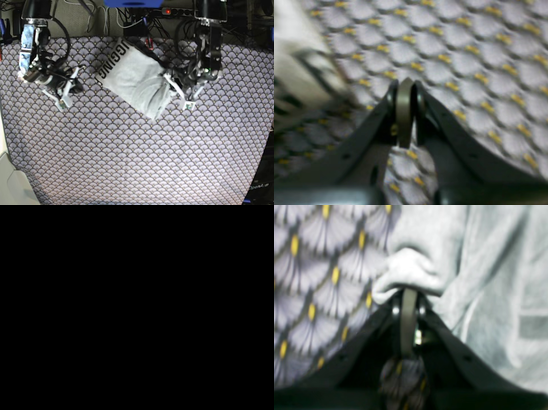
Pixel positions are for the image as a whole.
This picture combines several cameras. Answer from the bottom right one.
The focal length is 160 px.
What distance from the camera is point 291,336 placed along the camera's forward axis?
3.65 inches

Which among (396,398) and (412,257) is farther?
(396,398)

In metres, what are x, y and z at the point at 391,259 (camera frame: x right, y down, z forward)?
(-0.012, -0.029, 0.093)

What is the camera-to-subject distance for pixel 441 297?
0.340ft

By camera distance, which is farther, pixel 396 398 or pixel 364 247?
pixel 396 398

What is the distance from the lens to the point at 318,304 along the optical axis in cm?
9.3

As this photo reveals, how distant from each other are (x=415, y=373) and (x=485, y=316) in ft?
0.22

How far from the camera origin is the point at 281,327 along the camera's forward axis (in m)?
0.09

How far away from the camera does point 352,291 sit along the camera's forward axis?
96 mm

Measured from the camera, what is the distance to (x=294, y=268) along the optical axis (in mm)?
86

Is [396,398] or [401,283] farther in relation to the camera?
[396,398]

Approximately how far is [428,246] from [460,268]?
1.05 inches

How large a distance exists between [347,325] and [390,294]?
3.5cm

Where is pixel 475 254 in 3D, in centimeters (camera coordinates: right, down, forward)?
(4.2, -3.5, 10.4)

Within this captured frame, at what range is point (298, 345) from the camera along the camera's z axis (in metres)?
0.10

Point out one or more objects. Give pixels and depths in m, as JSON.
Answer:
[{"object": "shirt", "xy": [407, 272], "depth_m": 0.095}]

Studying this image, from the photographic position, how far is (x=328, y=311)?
9.5 cm
